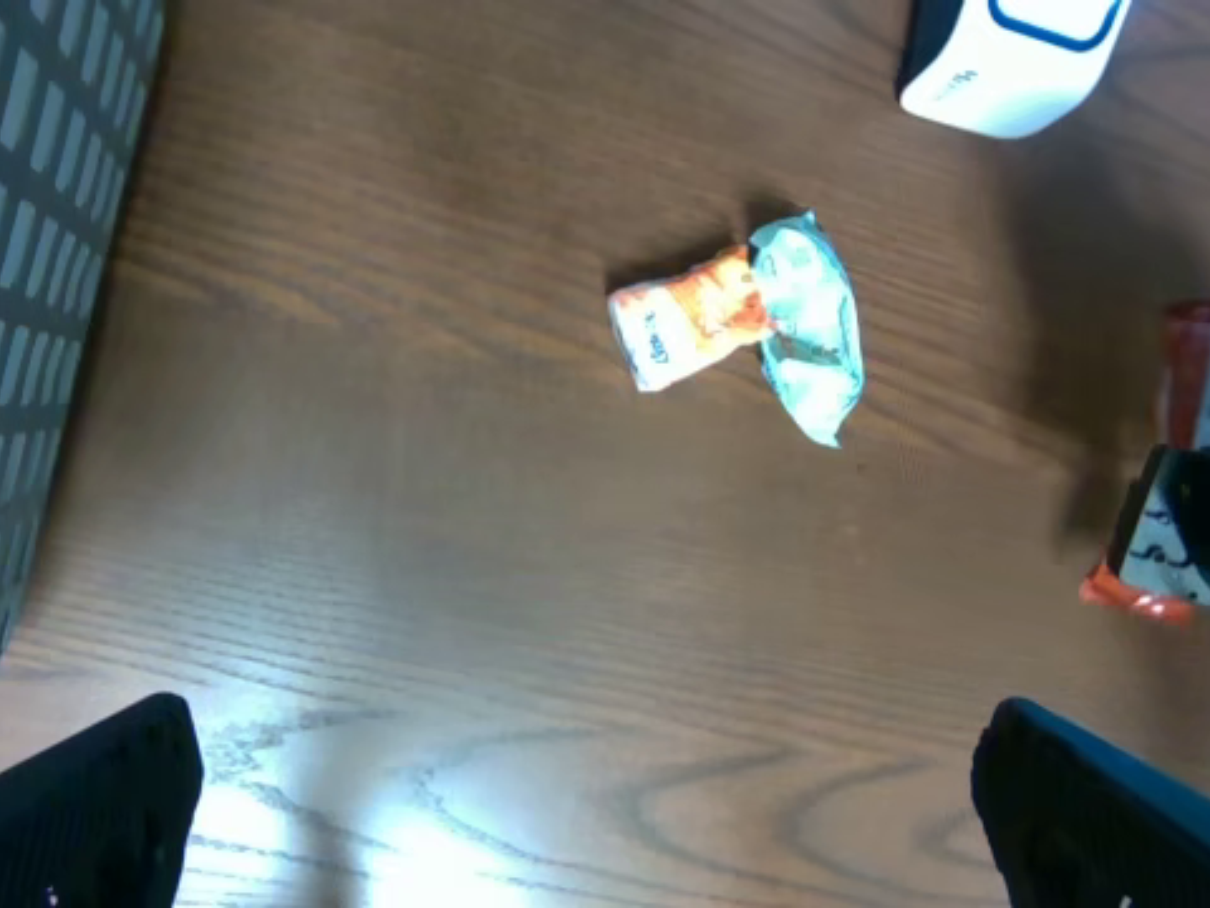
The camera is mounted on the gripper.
[request] Would a 6 centimeters slot accommodate the orange packet located at (689, 316) widthwise?
[reply] yes
[request] length the orange packet located at (689, 316) please
In cm, please.
[reply] 7.1
[request] Planning a pinch grasp: is the teal packet located at (812, 344) narrower than the 2 centimeters finger gap?
[reply] no
[request] What's the physical length of the teal packet located at (812, 344), in cm?
[reply] 11.7
